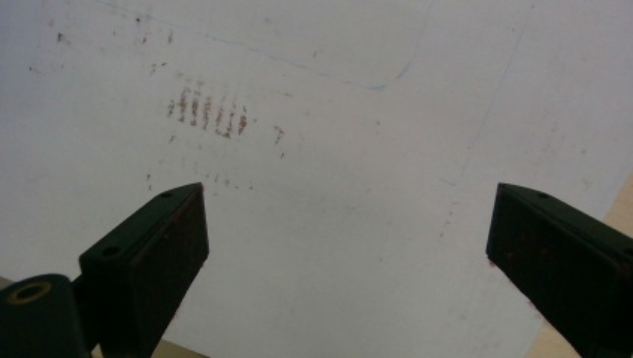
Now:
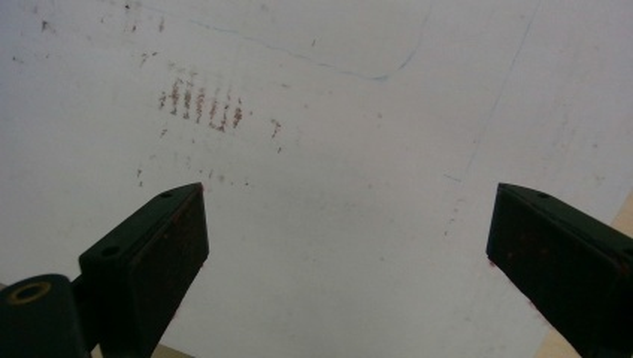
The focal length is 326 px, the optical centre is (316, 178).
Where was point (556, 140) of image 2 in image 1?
[546, 147]
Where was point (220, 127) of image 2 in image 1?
[225, 134]
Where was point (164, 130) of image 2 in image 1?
[173, 136]
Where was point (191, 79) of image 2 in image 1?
[199, 88]
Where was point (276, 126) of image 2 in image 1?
[279, 132]
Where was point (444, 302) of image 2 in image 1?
[440, 301]
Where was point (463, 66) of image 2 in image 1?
[457, 76]
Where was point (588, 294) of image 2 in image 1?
on the gripper
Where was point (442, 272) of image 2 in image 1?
[438, 272]
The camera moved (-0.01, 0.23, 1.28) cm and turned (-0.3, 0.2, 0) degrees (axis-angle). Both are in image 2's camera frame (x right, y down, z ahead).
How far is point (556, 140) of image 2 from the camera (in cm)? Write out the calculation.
Match in image 1: (546, 147)
Lens distortion: small
Without the rotation = (546, 147) rotated by (0.3, -0.2, 0) degrees = (544, 145)
Parallax in x = 544 - 556 = -12 px
Pixels from centre = 544 - 316 = 228 px
Depth = (focal length × move right - pixels from centre × move ahead) / parallax = (326 × (-0.01) - 228 × 1.28) / (-12) = (-3.26 - 291.84) / (-12) = -295.1 / (-12) = 24.6 cm
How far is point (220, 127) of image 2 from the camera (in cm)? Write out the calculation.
Match in image 1: (225, 134)
Lens distortion: small
Without the rotation = (225, 134) rotated by (0.3, -0.2, 0) degrees = (224, 132)
Parallax in y = 132 - 127 = 5 px, too small to triangulate
Estimated depth ≈ 27.5 cm
